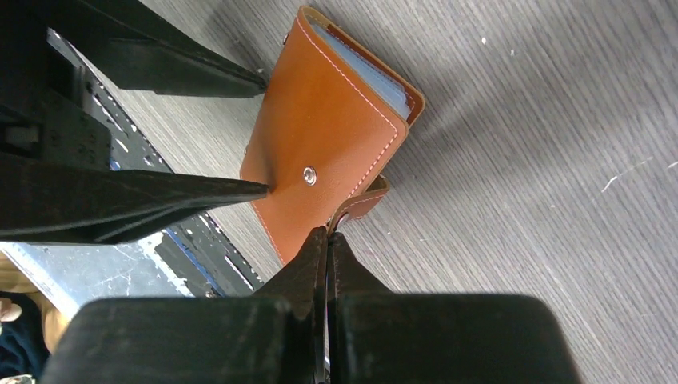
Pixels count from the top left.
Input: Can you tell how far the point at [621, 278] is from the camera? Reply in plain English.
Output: The camera is separated from the point at [621, 278] by 156 mm.
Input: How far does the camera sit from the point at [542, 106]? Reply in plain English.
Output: The photo places the point at [542, 106] at a depth of 137 mm.
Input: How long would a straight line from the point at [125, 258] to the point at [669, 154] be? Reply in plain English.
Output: The distance from the point at [125, 258] to the point at [669, 154] is 449 mm.
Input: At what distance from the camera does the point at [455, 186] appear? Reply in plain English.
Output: The camera depth at the point at [455, 186] is 170 mm.
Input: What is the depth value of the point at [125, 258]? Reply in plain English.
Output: The camera is separated from the point at [125, 258] by 383 mm.
